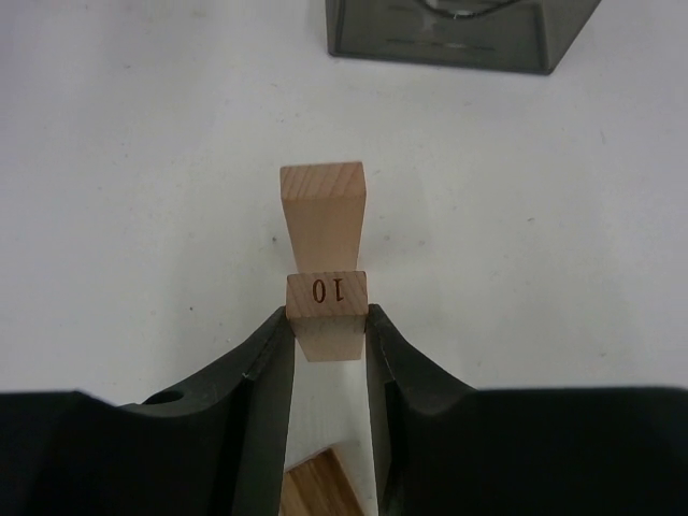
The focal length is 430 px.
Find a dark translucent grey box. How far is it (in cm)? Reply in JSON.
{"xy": [512, 34], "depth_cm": 28.1}
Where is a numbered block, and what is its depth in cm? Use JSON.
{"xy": [326, 301], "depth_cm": 12.7}
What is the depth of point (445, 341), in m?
0.217
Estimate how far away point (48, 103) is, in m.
0.266
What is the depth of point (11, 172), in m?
0.248
